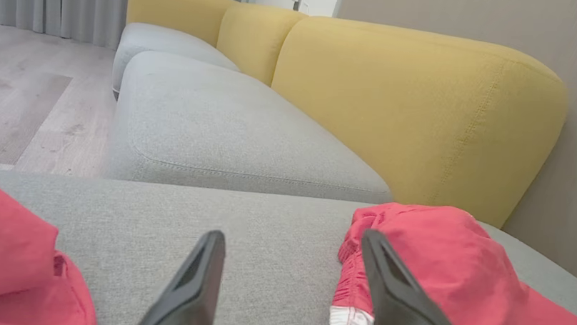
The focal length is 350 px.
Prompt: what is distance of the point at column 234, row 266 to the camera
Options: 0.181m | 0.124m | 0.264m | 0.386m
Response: 0.264m

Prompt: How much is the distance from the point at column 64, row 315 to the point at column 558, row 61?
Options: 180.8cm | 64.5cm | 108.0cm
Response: 108.0cm

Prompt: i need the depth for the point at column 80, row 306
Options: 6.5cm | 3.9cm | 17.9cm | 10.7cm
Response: 17.9cm

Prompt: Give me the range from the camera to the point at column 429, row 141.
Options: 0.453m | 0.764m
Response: 0.764m

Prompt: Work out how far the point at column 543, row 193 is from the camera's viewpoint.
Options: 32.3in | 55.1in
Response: 32.3in

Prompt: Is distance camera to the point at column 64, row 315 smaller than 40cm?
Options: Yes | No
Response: Yes

